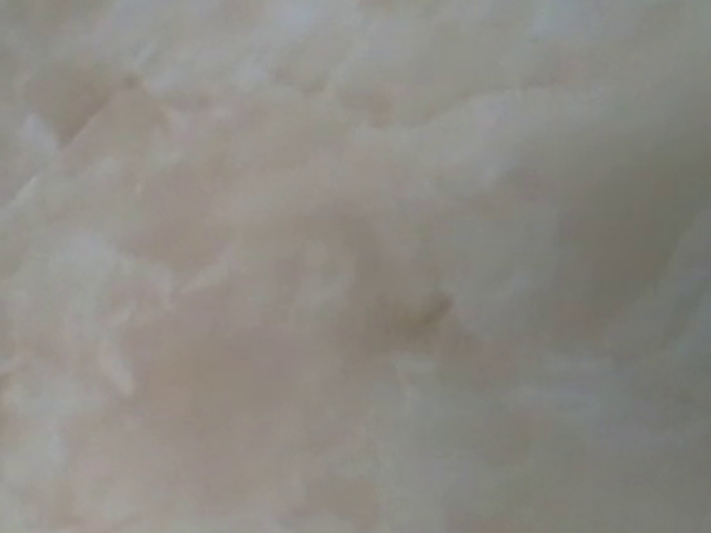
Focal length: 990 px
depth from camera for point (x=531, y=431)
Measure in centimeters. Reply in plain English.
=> 18.7 cm, roughly.
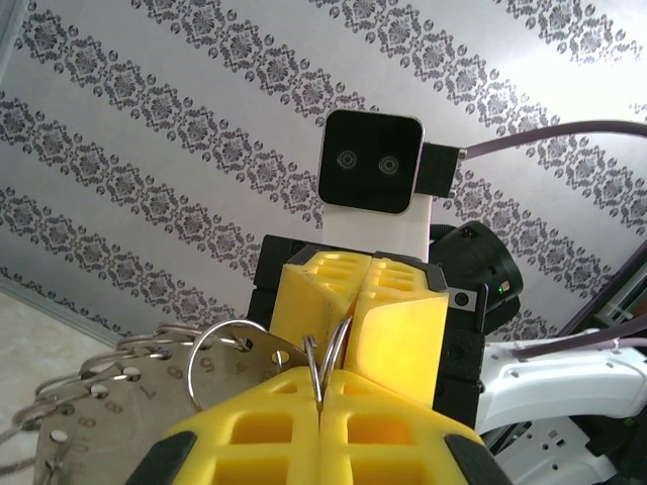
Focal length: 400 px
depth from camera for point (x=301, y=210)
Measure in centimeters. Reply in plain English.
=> 63.3 cm, roughly.
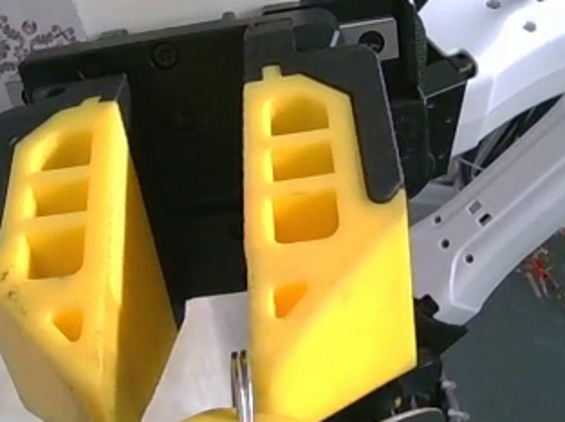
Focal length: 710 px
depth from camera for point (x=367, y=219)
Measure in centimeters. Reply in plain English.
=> 11.0 cm, roughly.
